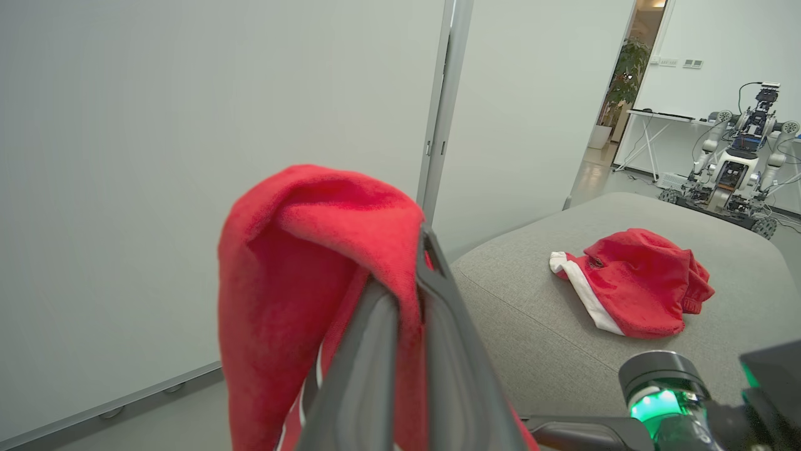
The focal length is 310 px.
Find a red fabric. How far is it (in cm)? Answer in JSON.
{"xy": [649, 282], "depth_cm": 41.1}
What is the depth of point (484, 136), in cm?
85.4
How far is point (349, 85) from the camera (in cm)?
54.8
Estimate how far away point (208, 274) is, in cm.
51.0
